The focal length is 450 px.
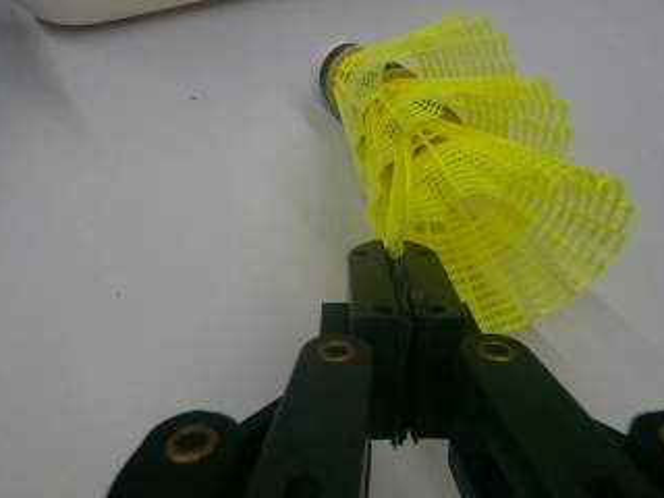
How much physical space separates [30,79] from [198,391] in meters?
0.172

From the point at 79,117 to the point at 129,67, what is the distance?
38 mm

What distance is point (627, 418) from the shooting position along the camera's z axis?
11.9cm

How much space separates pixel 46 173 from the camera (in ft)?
0.564

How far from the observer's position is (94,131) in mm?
186

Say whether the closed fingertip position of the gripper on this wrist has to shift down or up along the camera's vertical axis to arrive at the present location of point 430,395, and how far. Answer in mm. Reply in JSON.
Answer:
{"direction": "down", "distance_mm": 19}

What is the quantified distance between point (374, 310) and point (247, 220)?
9.0 cm

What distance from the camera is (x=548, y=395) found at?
6.0 centimetres

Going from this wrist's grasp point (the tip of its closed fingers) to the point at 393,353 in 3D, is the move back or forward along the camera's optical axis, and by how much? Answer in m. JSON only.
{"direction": "back", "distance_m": 0.034}

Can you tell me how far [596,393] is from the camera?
0.124m

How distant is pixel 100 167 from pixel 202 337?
0.282 ft

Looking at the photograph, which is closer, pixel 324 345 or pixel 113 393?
pixel 324 345

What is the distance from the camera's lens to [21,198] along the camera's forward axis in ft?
0.539

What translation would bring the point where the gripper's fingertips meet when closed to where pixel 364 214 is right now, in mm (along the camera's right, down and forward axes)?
(-2, -19, 50)

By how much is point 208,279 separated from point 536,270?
10.5 centimetres

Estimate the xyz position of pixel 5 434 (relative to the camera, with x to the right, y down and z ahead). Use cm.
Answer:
(-8.3, 4.7, 11.7)

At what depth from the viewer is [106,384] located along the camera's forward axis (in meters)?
0.125

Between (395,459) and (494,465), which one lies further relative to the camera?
(395,459)

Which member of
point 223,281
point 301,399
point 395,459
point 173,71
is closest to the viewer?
point 301,399

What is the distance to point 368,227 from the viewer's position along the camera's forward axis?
0.158 meters

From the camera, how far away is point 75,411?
0.120m

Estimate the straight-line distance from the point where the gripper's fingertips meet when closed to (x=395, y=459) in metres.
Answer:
0.047

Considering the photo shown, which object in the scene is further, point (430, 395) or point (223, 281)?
point (223, 281)

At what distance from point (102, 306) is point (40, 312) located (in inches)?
0.70

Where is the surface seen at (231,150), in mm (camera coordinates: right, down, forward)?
(-40, -39, 180)

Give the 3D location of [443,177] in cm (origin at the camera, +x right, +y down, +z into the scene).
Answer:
(2.4, -1.6, 9.8)

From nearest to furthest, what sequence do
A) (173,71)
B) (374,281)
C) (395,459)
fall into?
1. (374,281)
2. (395,459)
3. (173,71)
